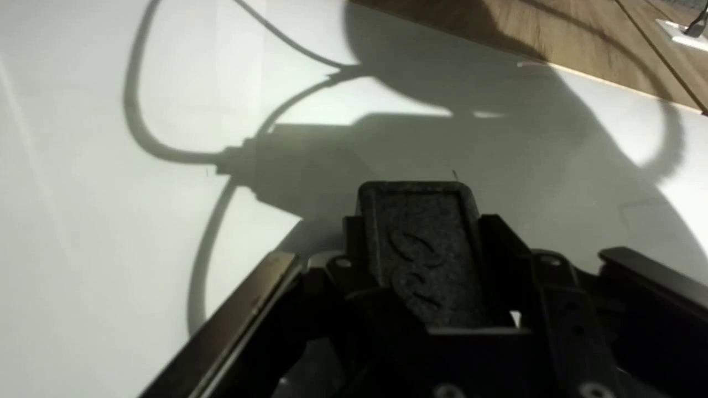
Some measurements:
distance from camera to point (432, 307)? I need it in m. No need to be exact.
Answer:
0.13 m
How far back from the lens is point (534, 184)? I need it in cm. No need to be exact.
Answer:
30 cm
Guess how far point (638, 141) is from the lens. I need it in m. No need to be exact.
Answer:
0.39 m
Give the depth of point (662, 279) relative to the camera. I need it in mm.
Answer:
113 mm
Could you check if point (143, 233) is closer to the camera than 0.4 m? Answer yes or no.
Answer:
yes
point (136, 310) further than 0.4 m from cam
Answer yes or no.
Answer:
no
